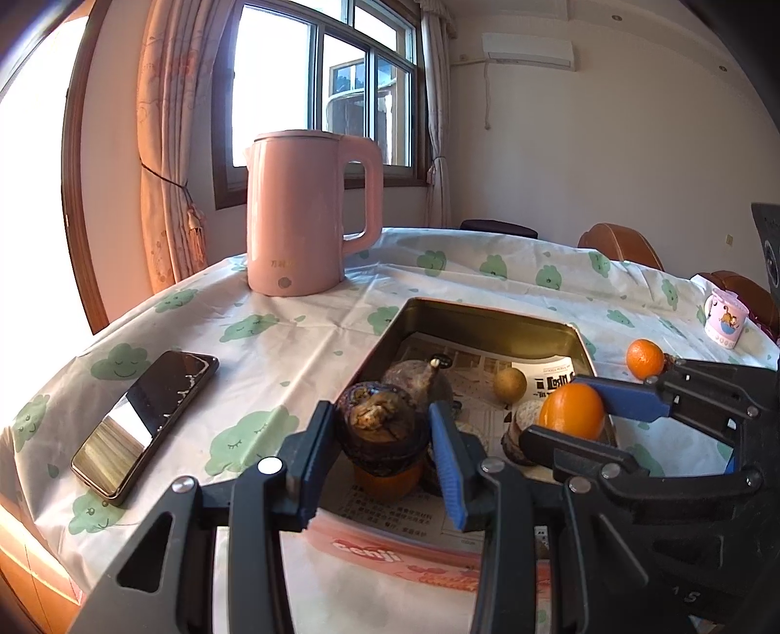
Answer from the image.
### Work out how far the phone is from the camera's viewpoint. Use centimetres. Round it. Don't use digits.
sixteen centimetres

### Can you tell me whether the pink kettle or the dark wrinkled fruit located at (380, 432) is closer to the camera?
the dark wrinkled fruit

### For my lab report, what is the width of the dark wrinkled fruit located at (380, 432), in centimetres? Round it. Don't use digits.
three centimetres

